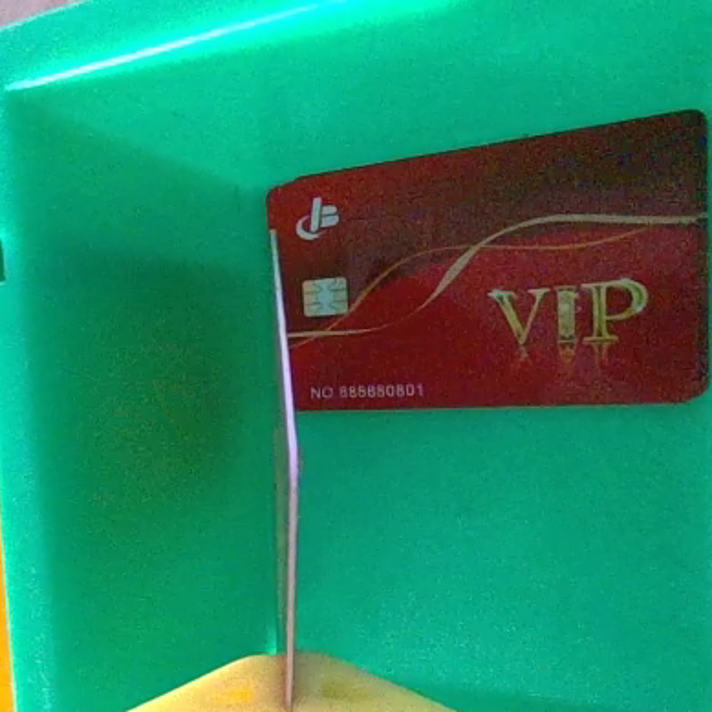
To slide the green bin @ x=617, y=582 to the nearest side edge of the photo, which way should it move, right or left?
(A) left
(B) right
Answer:
(B)
If this photo were rotated a quarter turn clockwise, which part would the green bin @ x=617, y=582 end up in, top or bottom?
(A) top
(B) bottom
Answer:
(B)
